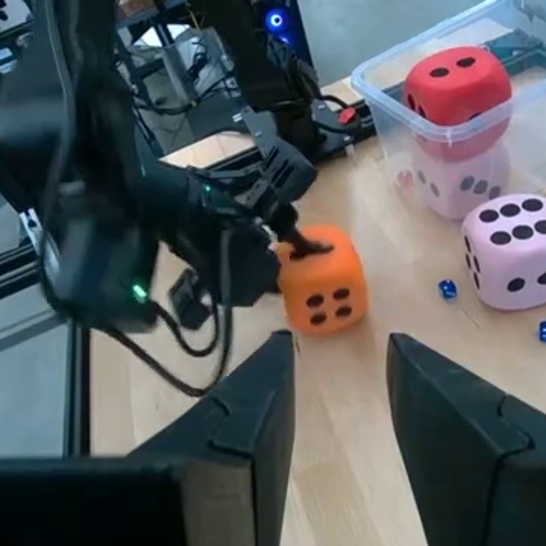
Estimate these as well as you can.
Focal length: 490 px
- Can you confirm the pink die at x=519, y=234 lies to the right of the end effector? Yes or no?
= Yes.
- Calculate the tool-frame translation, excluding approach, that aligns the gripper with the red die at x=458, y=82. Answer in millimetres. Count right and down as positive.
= +134, -58
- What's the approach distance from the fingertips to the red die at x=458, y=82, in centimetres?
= 38
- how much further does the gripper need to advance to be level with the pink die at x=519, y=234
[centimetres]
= 31
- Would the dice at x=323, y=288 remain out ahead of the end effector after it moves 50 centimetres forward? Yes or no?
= No.
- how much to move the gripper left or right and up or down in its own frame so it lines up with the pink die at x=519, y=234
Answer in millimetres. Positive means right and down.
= +178, +64
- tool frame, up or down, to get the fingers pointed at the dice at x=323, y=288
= down
